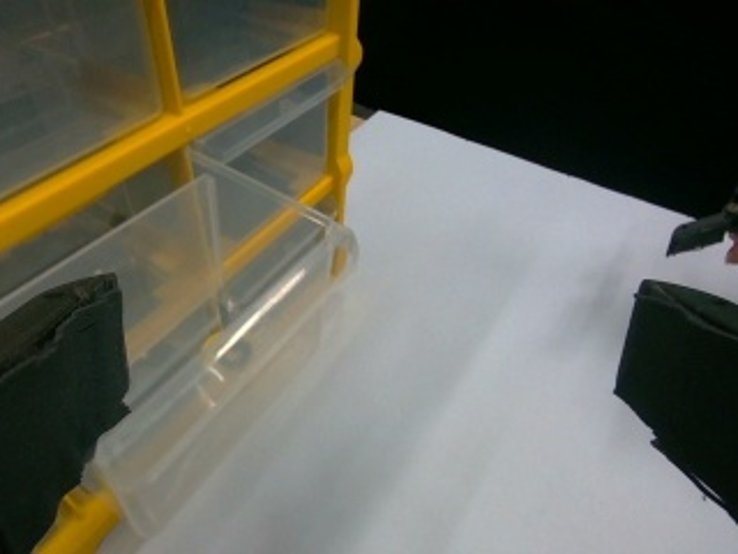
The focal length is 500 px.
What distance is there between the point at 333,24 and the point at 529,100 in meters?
0.489

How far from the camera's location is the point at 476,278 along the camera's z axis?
0.463m

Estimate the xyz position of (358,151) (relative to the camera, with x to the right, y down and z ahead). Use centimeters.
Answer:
(-1.3, -14.7, 58.9)

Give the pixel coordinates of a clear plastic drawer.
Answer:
(217, 347)

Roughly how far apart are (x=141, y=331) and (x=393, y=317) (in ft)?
0.768

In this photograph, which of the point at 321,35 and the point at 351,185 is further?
the point at 351,185

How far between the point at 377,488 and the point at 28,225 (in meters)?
0.252

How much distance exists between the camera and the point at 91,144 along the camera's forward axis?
17.7 cm

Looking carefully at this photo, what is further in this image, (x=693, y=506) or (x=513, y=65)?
(x=513, y=65)

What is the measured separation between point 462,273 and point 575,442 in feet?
0.554

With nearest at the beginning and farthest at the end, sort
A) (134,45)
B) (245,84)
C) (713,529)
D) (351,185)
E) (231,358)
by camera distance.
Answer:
(231,358) → (134,45) → (245,84) → (713,529) → (351,185)

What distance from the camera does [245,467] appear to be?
0.319 m

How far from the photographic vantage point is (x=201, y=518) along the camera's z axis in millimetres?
294

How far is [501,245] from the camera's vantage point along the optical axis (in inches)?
19.61

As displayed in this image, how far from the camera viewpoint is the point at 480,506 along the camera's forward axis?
1.053ft

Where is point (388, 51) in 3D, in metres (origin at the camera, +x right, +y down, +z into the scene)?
(0.028, -0.334, 0.748)

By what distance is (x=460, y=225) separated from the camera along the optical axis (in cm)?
51.3

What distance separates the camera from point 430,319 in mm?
424
